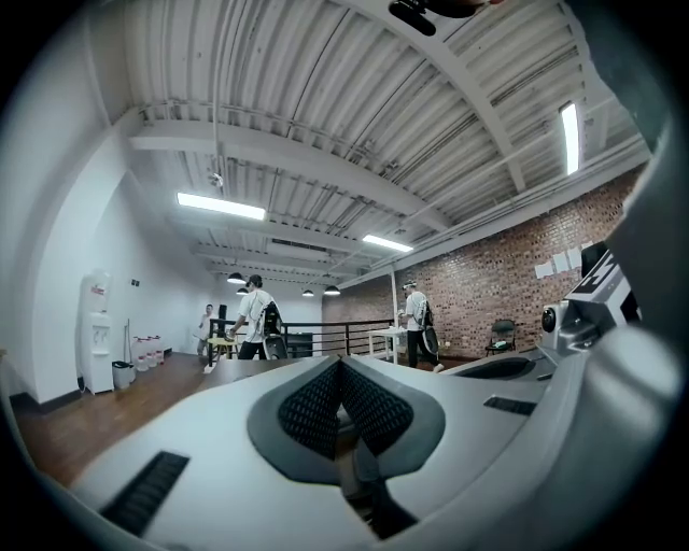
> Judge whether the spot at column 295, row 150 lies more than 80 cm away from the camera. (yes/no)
yes
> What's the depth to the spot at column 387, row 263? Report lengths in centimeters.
Its depth is about 493.4 cm.
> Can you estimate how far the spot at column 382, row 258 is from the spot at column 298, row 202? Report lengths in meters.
Just about 3.082 m.
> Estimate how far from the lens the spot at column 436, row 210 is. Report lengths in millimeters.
Its depth is about 2884 mm.
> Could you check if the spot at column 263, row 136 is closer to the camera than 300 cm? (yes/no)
yes
